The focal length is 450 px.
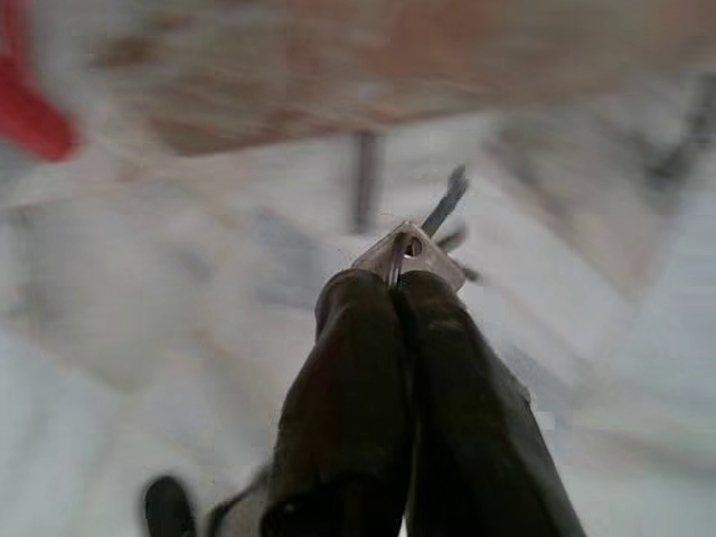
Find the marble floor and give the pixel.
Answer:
[147,323]

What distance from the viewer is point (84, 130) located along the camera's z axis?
784 mm

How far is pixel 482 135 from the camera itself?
0.774 meters

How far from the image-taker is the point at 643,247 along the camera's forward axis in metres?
0.747

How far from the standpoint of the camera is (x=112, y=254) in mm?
748

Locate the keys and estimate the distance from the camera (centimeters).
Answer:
[412,248], 10.9 centimeters

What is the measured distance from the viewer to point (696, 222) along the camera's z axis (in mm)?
761

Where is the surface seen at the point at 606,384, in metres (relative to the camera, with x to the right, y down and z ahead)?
(0.360, 0.178, 0.657)

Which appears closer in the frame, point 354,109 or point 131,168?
point 354,109

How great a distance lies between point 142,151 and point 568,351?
0.763 m

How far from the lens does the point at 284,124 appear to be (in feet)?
1.409

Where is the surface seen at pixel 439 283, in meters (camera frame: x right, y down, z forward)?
(0.015, 0.004, 0.086)

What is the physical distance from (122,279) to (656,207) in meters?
0.892

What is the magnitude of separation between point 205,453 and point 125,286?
0.300m

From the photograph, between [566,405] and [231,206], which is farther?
[231,206]

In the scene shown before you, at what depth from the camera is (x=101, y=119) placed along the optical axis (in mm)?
804

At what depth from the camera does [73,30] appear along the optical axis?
837 mm

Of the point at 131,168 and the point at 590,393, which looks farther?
the point at 131,168
